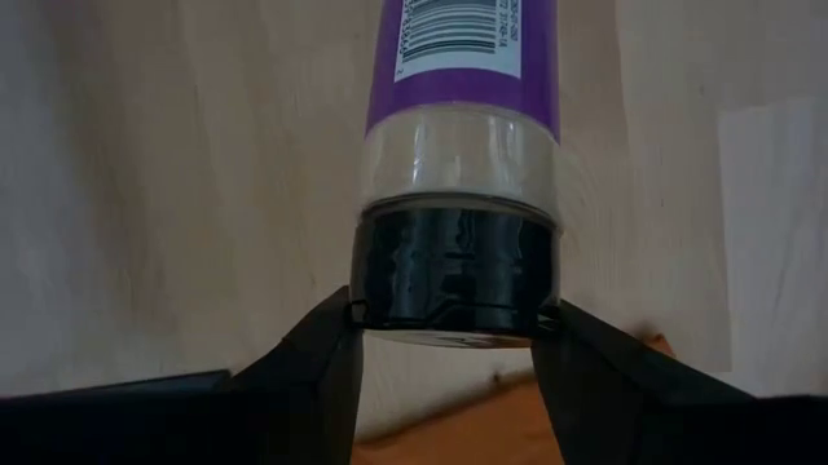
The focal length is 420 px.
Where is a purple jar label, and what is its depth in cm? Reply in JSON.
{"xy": [467, 51], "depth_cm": 8.0}
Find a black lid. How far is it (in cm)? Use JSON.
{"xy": [456, 264], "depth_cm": 7.4}
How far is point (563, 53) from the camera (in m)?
0.20
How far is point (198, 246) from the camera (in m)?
0.23
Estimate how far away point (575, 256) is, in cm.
21.7
